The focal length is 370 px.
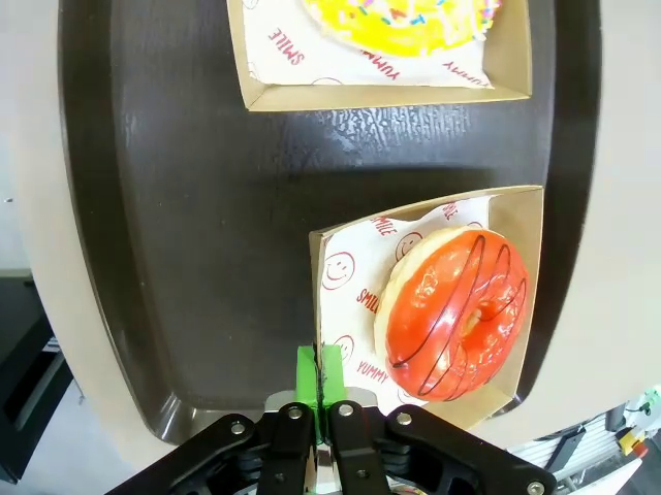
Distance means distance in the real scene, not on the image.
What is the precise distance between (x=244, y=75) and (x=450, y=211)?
0.112 m

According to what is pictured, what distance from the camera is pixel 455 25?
0.131 metres

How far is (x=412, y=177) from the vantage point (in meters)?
0.197

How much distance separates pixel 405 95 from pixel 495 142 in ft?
0.232

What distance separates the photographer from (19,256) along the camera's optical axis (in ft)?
3.285

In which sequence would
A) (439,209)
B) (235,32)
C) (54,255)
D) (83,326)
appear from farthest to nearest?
(83,326), (54,255), (439,209), (235,32)

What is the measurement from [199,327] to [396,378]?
4.97 inches

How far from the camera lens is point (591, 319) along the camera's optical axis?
26.8 centimetres

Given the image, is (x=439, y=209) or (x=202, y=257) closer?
(x=439, y=209)

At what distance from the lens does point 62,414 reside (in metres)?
1.297

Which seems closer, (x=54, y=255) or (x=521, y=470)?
(x=521, y=470)

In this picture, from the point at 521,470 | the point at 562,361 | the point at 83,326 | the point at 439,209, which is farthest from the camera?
the point at 562,361

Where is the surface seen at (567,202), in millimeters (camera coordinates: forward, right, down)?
(198, 147, -31)

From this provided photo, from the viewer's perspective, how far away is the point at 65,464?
146.7 centimetres

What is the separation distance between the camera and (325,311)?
0.505 feet

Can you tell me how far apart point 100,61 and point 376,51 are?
138mm

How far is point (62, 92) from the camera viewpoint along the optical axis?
5.31 inches

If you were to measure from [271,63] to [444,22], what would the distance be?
0.080 m

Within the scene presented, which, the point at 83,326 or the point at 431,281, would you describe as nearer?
the point at 431,281

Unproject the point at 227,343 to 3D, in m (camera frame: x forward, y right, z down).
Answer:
(0.229, -0.065, 0.059)

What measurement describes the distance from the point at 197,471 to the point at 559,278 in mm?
231

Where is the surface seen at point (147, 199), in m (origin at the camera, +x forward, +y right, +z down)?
(0.186, -0.099, -0.029)

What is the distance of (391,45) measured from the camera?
0.456 feet
